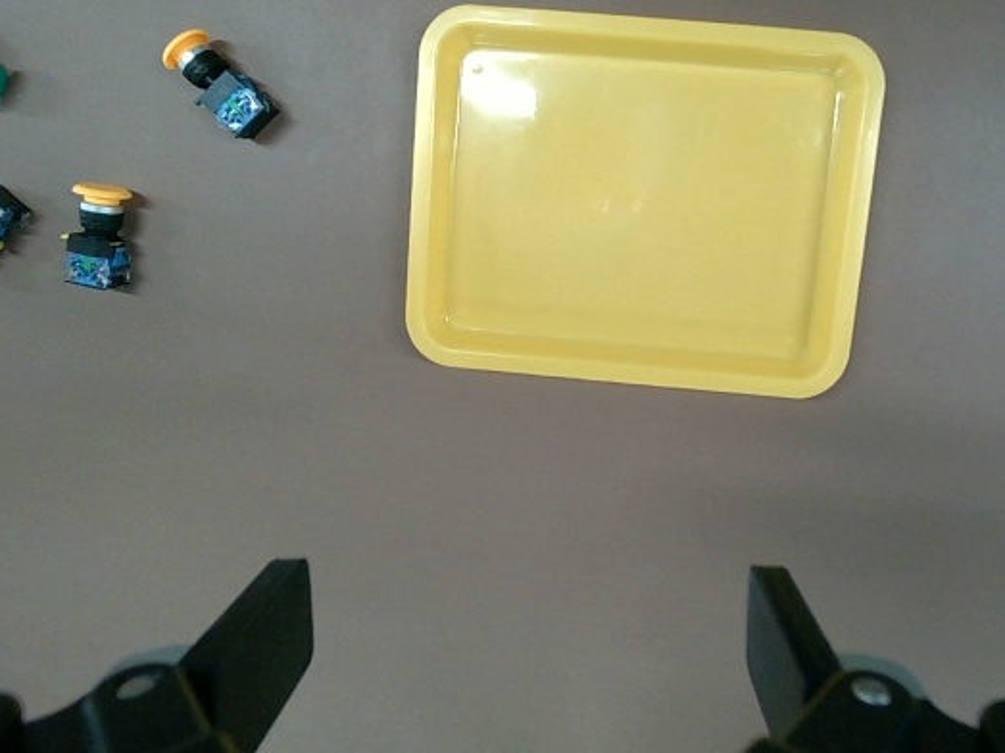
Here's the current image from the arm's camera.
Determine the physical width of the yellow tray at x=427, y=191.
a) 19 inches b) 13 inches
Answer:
b
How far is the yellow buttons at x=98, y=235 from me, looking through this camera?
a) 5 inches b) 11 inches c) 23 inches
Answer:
c
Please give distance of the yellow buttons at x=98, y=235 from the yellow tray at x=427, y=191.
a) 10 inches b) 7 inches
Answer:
a
